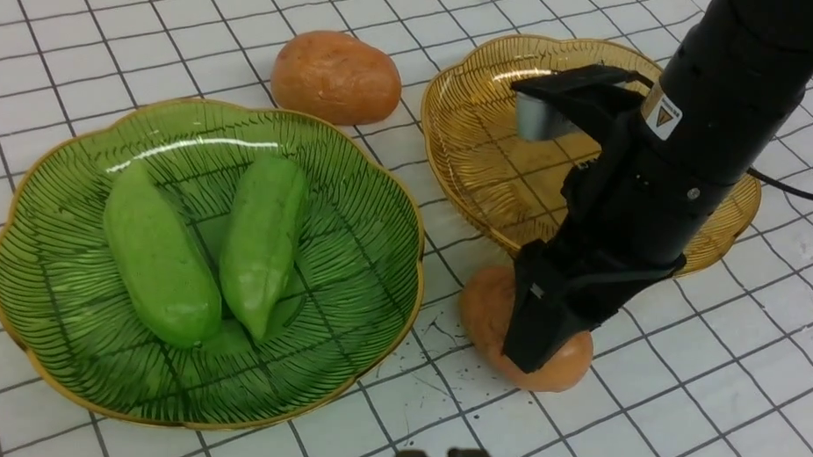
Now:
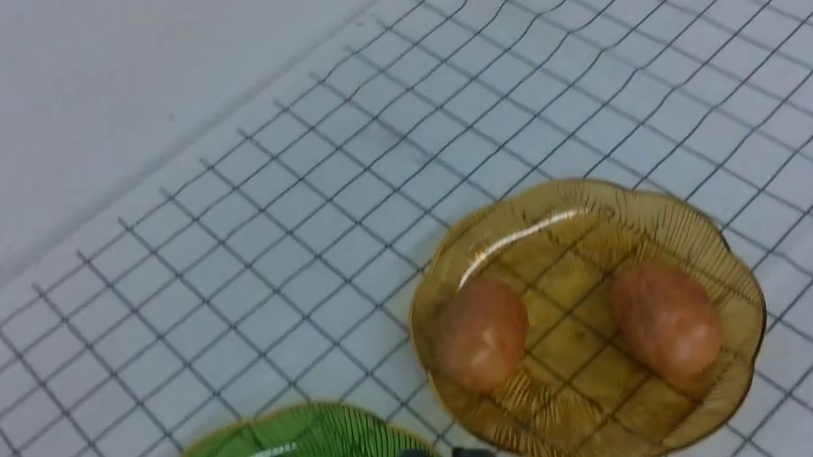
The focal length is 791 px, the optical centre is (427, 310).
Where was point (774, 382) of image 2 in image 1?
[736, 279]
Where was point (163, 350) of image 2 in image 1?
[157, 45]
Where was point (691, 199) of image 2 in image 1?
hidden
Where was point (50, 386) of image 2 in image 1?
[26, 29]
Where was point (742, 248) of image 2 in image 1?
hidden
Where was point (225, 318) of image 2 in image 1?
[230, 45]
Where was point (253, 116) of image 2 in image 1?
out of view
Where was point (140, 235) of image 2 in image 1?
out of view
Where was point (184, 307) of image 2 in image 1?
[193, 22]
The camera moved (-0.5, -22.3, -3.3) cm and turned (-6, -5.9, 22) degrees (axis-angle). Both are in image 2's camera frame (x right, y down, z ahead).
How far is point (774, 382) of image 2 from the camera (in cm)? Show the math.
In image 1: (736, 279)
Lens distortion: small
Corrected for the turn = (736, 279) rotated by (6, 5.9, -22) degrees = (785, 56)
Disparity in y = 56 - 382 = -326 px
Pixels from centre = 56 - 310 = -254 px
Depth = (focal length × move down - pixels from centre × move ahead) / disparity = (791 × (-22.3) - (-254) × (-3.3)) / (-326) = (-17639.3 - 838.2) / (-326) = -18477.5 / (-326) = 56.7 cm
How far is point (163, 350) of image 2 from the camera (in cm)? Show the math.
In image 1: (157, 45)
Lens distortion: small
Corrected for the turn = (157, 45) rotated by (6, 5.9, -22) degrees = (142, 70)
Disparity in y = 70 - 350 = -280 px
Pixels from centre = 70 - 310 = -240 px
Depth = (focal length × move down - pixels from centre × move ahead) / disparity = (791 × (-22.3) - (-240) × (-3.3)) / (-280) = (-17639.3 - 792) / (-280) = -18431.3 / (-280) = 65.8 cm
